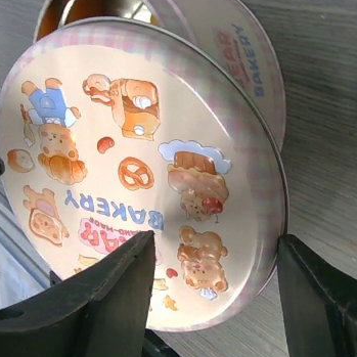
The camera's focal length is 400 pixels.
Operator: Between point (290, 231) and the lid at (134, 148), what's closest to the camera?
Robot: the lid at (134, 148)
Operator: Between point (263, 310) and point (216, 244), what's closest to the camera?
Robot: point (216, 244)
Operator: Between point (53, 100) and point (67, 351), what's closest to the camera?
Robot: point (67, 351)
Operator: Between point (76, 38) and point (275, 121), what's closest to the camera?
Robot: point (76, 38)
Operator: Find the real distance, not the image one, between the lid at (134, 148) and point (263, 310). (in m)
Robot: 0.144 m
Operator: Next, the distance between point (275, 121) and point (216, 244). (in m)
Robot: 0.074 m
